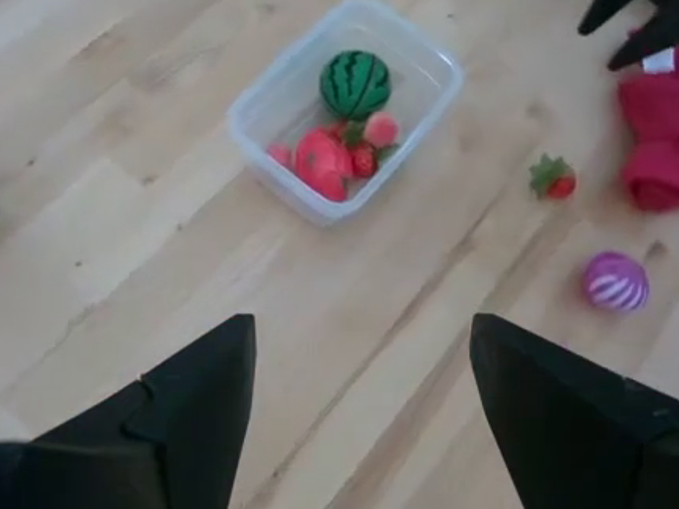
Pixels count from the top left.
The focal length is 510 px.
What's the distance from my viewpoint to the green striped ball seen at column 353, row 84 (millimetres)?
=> 419 millimetres
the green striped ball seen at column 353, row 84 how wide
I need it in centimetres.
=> 5.8 centimetres
